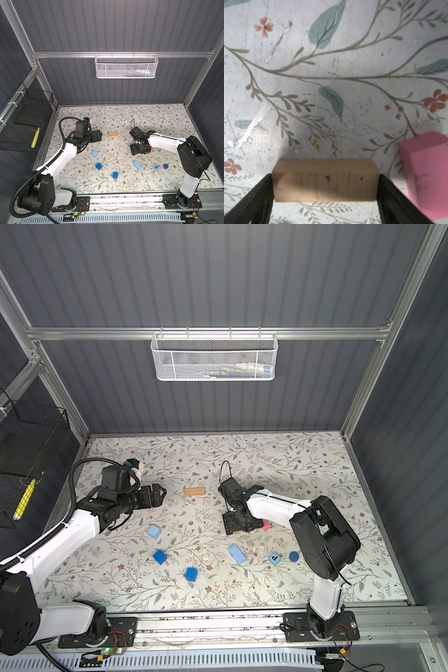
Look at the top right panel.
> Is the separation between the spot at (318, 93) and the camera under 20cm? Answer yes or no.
yes
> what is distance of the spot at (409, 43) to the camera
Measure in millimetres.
about 84mm
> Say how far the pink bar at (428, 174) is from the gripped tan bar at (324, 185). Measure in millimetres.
about 72mm
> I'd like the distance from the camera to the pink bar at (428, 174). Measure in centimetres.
about 9.3cm
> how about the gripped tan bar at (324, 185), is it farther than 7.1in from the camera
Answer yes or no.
no
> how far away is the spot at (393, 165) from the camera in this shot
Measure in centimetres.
about 10.7cm
